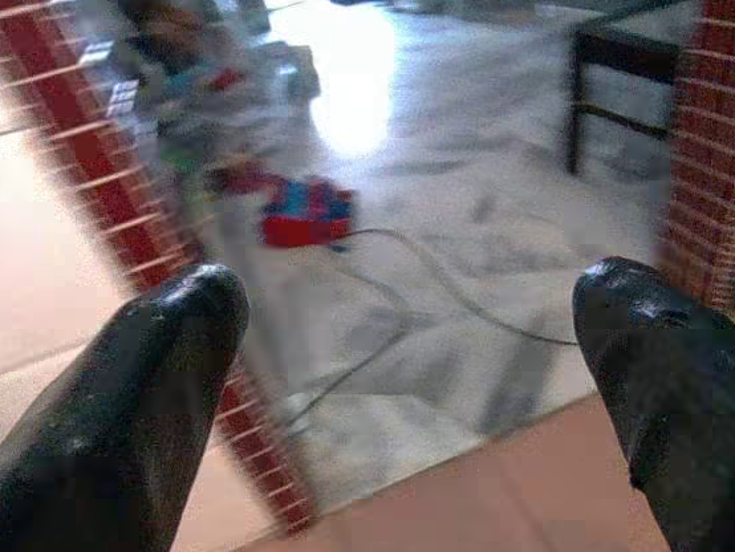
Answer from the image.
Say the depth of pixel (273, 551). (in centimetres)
~79.2 cm
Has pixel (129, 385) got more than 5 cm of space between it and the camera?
Yes
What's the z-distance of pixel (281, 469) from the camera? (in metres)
~0.746 m
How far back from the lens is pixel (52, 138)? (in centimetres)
~43.0 cm
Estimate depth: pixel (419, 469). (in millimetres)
~853 mm
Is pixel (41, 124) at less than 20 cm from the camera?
No
